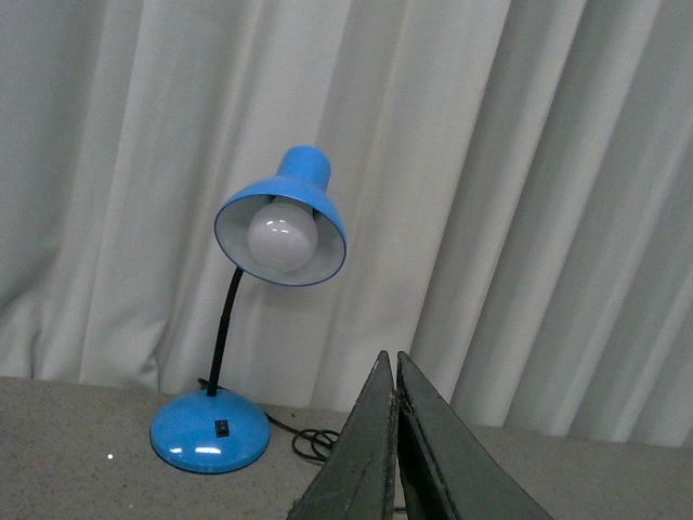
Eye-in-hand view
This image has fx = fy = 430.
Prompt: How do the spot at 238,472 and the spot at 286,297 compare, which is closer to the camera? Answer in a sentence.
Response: Of the spot at 286,297 and the spot at 238,472, the one nearer the lens is the spot at 238,472.

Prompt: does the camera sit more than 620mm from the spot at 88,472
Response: no

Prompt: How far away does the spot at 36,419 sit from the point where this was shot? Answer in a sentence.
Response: Measured from the camera, the spot at 36,419 is 479mm away.

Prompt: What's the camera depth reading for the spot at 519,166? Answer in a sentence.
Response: The spot at 519,166 is at a depth of 571mm.

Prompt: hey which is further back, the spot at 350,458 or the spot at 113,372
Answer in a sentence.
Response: For the spot at 350,458 versus the spot at 113,372, the deeper object is the spot at 113,372.

